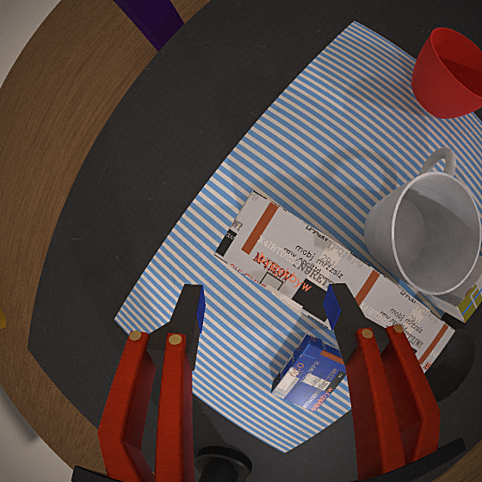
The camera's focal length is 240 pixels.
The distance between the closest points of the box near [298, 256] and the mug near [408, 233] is 0.7cm.
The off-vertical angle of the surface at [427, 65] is 2 degrees.
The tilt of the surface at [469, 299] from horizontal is 1 degree.
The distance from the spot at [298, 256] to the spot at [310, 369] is 15.3cm.
